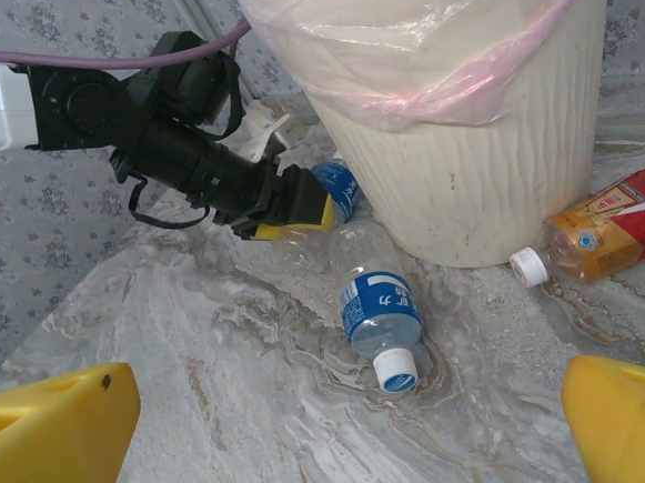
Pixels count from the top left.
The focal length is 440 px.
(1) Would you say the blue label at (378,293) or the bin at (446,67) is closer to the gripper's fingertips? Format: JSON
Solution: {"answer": "bin"}
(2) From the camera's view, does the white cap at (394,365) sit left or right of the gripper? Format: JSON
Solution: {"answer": "right"}
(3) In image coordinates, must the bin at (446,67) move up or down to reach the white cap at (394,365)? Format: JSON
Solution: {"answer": "down"}
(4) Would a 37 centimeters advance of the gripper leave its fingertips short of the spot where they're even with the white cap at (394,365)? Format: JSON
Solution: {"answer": false}
